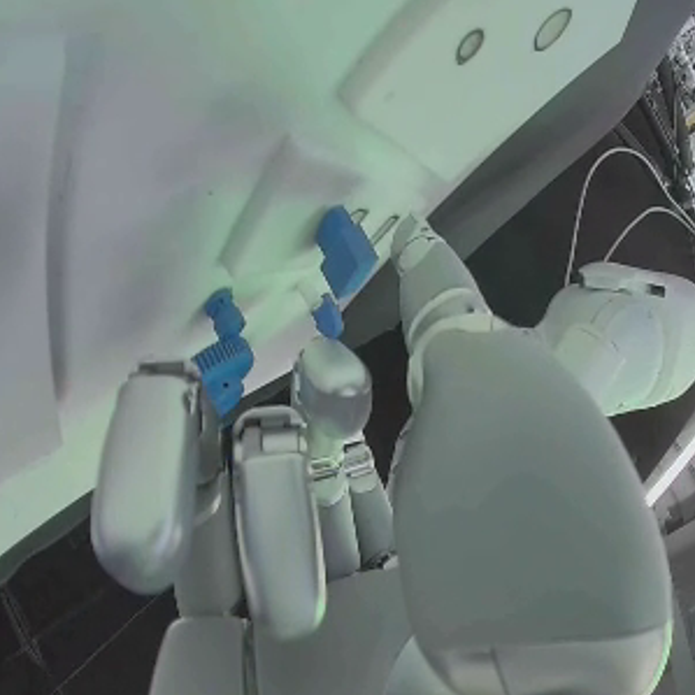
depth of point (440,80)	4 inches.
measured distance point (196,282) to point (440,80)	4 inches.
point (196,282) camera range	5 inches.
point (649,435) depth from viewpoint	32 inches.
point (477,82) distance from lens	4 inches.
